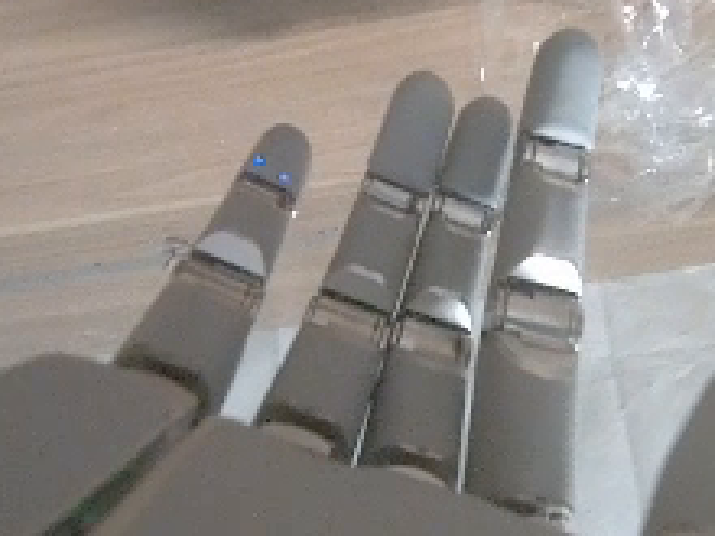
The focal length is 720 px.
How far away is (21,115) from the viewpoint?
24.7 centimetres

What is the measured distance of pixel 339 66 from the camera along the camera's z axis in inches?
9.12

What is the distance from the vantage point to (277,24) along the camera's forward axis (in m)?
0.207

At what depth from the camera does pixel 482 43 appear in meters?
0.221

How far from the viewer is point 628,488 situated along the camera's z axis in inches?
21.92

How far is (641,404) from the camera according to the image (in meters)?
0.582

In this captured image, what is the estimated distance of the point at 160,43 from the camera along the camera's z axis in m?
0.213

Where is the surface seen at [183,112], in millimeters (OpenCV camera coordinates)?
(-55, -47, 252)

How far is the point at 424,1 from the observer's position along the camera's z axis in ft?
0.655

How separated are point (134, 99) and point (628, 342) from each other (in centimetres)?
48.9

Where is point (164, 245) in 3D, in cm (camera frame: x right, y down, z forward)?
(-9.5, -1.0, 39.1)

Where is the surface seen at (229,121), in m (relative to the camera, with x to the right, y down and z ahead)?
(-0.042, -0.046, 0.262)

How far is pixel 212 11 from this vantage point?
199 mm
